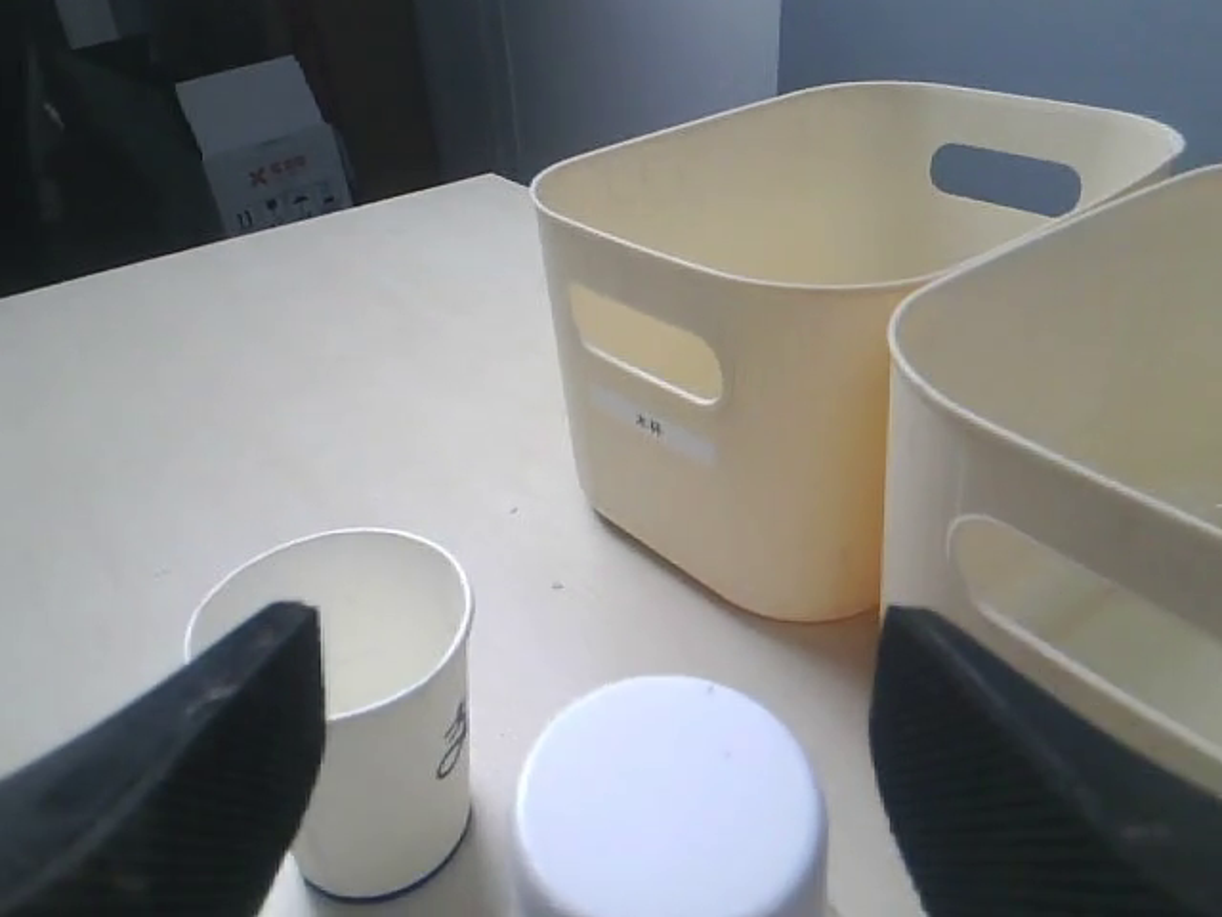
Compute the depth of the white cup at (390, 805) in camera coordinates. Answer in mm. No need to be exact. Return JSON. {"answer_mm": 249}
